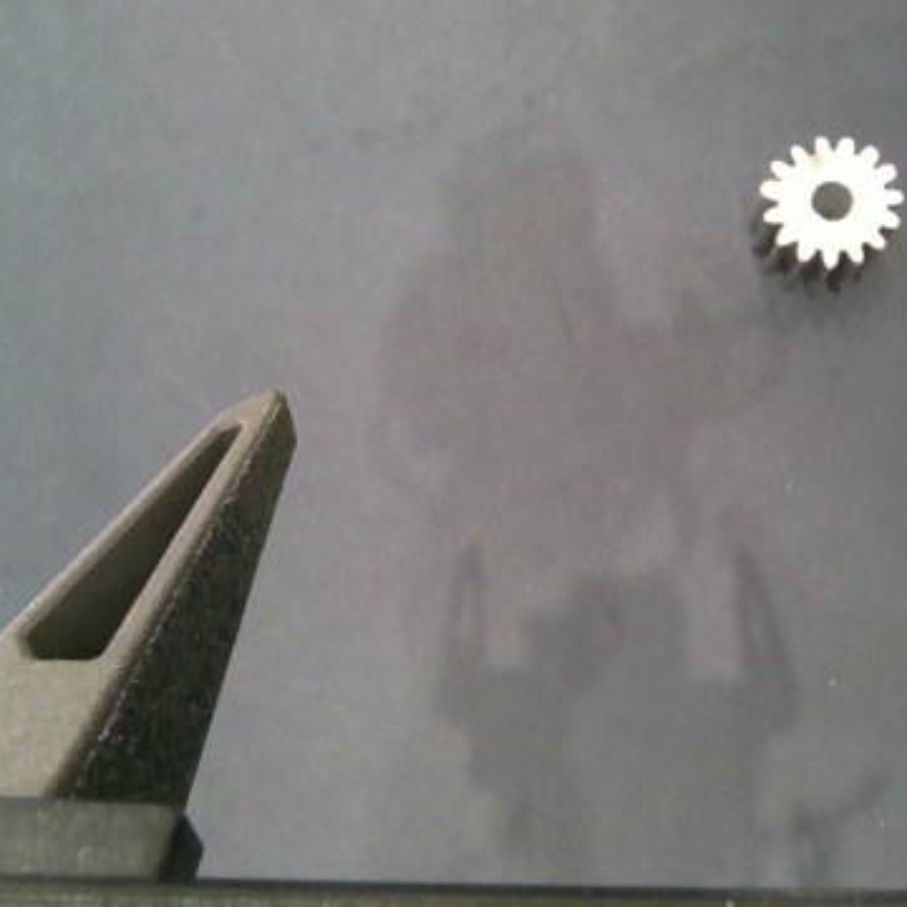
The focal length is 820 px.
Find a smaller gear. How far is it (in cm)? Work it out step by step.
Location: (825, 222)
Edges: (815, 278), (843, 140)
Apparent span = √((843 - 815)² + (278 - 140)²) = 141 px
Physical span ≈ 5.2 cm
Depth = focal length · physical span / apparent span = 820 · 5.2 / 141 = 30.2 cm
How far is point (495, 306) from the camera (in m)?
0.339
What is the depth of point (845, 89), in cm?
34.0
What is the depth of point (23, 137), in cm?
36.4
